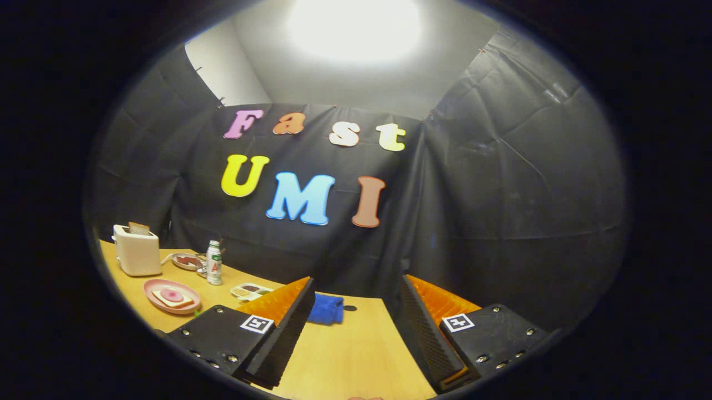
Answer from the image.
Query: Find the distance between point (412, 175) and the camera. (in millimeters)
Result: Around 699mm.
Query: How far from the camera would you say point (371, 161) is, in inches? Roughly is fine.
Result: Around 29in.
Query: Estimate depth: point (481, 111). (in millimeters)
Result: Around 474mm.
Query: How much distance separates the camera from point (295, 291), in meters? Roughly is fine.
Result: Around 0.11m.
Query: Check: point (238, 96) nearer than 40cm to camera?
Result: No.
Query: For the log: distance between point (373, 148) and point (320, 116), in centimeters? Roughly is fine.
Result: Around 33cm.
